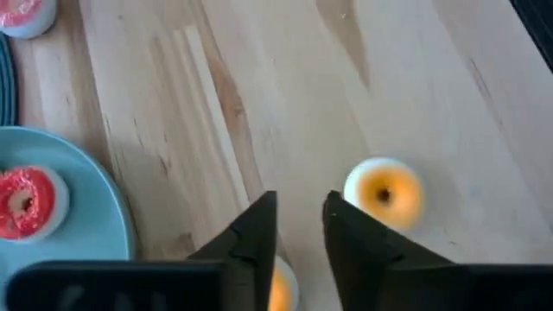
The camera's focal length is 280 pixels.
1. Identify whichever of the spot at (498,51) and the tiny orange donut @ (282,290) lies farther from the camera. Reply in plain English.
Of the spot at (498,51) and the tiny orange donut @ (282,290), the one sitting further away is the spot at (498,51).
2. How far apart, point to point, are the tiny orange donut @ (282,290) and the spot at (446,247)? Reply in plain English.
Measured in 3D, the distance from the tiny orange donut @ (282,290) to the spot at (446,247) is 11 cm.
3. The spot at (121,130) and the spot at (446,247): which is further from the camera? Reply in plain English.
In this photo, of the spot at (121,130) and the spot at (446,247), the more distant one is the spot at (121,130).
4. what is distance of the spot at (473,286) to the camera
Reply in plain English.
From the lens, the spot at (473,286) is about 4 cm away.
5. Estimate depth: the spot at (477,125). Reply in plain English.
Relative to the camera, the spot at (477,125) sits at a depth of 19 cm.
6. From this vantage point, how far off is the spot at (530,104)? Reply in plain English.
The picture puts the spot at (530,104) at a depth of 19 cm.
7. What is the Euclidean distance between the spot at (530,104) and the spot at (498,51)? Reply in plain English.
The Euclidean distance from the spot at (530,104) to the spot at (498,51) measures 4 cm.
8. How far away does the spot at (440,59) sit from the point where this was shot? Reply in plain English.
The picture puts the spot at (440,59) at a depth of 20 cm.
